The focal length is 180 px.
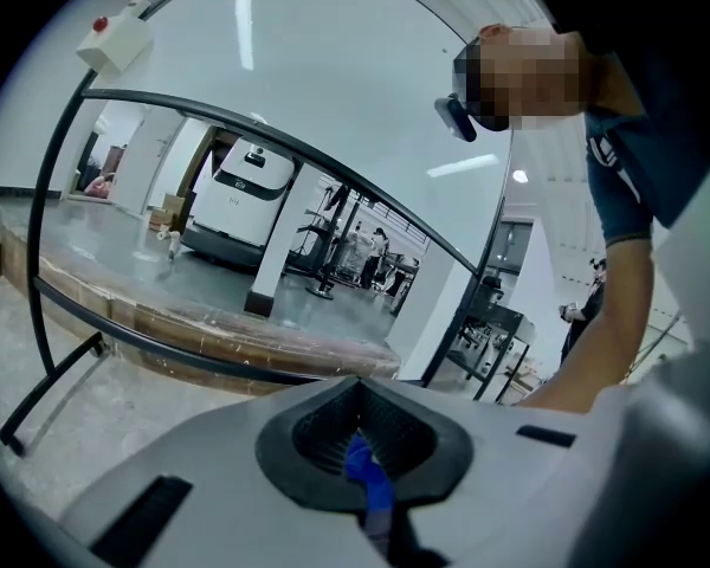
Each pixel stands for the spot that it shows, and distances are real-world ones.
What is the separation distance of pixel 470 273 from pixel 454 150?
77.3 centimetres

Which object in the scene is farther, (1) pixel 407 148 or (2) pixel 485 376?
(2) pixel 485 376

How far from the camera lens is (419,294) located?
3.384 ft

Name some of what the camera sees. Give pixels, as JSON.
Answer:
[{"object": "small blue scrap", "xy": [379, 489]}]

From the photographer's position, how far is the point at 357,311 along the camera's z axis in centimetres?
165.0

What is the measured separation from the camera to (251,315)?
0.736 m

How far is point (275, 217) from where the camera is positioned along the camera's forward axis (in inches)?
50.46

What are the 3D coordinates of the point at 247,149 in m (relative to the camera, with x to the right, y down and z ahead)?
(-0.794, -1.005, 1.042)

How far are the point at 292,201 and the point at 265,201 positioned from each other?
0.684m

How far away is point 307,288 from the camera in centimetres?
166.7

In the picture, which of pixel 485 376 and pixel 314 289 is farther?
pixel 314 289

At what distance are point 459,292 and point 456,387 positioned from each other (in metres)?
1.127

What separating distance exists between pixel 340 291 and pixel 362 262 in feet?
4.353

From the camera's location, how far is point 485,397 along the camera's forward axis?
57.03 inches

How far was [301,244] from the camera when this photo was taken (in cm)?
306.3

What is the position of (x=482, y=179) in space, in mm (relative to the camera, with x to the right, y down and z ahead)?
(393, -330, 444)

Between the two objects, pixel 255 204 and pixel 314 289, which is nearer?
pixel 255 204

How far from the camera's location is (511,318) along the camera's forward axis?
3.034 feet
